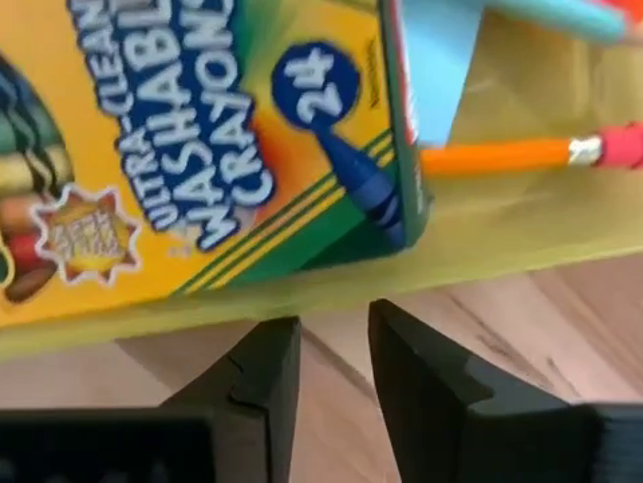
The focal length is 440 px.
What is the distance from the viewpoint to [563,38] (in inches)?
4.71

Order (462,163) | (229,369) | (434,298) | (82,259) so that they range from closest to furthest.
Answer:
(229,369) < (82,259) < (462,163) < (434,298)

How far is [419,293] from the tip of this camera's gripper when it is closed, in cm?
3.2

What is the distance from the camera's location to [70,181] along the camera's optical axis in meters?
0.084

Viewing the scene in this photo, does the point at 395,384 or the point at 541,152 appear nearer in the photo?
the point at 395,384

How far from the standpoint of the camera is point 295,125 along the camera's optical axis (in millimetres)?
83

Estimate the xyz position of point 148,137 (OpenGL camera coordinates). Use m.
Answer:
(-0.034, 0.020, -0.082)

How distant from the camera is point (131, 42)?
2.98 inches

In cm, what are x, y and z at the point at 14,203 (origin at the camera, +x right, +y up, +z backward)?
(-6.2, 0.8, -8.4)

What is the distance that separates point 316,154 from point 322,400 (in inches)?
3.26

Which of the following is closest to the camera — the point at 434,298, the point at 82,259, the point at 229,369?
the point at 229,369

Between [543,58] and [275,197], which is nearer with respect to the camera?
[275,197]

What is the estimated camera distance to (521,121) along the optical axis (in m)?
0.123

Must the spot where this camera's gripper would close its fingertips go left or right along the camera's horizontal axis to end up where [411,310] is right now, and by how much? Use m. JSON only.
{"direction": "right", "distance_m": 0.022}

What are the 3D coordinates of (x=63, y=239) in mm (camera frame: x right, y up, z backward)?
(-54, 0, -87)

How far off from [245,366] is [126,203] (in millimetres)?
43

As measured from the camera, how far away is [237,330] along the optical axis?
13.0 centimetres

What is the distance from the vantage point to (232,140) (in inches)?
3.27

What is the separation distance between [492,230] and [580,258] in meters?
0.029

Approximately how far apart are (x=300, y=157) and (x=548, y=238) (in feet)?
0.277

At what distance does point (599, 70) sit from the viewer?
0.122 m

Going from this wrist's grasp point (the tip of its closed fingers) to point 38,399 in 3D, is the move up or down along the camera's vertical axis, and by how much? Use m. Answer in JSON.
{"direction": "down", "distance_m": 0.031}

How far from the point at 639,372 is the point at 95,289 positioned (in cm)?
15.8

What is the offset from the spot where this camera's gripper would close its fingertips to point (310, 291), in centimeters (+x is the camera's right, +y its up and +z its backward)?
(-0.8, 0.4, -1.8)

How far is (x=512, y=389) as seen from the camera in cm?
6.4

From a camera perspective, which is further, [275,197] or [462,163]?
[462,163]

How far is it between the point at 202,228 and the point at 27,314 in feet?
0.147
